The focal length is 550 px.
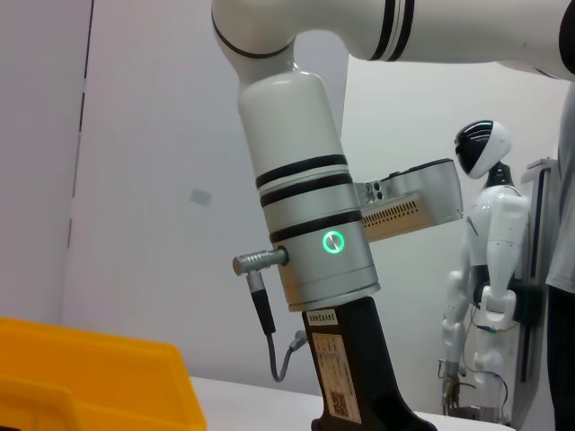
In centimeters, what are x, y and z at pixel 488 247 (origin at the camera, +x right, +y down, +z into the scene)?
(66.8, 9.6, 177.8)

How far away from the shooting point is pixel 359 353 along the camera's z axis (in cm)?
36.4

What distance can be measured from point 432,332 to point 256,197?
204.0 cm

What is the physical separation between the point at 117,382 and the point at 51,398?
0.443 ft

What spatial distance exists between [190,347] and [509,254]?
49.11 inches

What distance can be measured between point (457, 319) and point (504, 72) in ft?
3.927

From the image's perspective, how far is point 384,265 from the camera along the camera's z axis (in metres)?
2.652

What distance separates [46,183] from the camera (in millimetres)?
765

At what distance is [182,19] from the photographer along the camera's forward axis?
832 millimetres

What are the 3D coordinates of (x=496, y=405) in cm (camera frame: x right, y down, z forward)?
(64.7, 56.6, 166.2)

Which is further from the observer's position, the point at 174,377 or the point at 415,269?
the point at 415,269

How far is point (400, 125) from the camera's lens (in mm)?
2654

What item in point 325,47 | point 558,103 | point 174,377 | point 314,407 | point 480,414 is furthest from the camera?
point 558,103

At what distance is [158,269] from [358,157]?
195.9 cm

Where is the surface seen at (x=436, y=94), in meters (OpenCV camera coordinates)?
(0.740, -0.590, 2.633)

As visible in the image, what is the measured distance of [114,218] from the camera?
0.838 meters

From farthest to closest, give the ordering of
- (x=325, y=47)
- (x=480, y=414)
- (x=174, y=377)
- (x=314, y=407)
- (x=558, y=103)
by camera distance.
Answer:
(x=558, y=103), (x=480, y=414), (x=325, y=47), (x=314, y=407), (x=174, y=377)

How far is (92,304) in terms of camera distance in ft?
2.758

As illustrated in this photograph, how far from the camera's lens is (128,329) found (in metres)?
0.834

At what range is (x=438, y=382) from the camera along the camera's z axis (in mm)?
2627

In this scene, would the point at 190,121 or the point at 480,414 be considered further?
the point at 480,414

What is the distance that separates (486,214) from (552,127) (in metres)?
0.984

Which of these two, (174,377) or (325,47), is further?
(325,47)
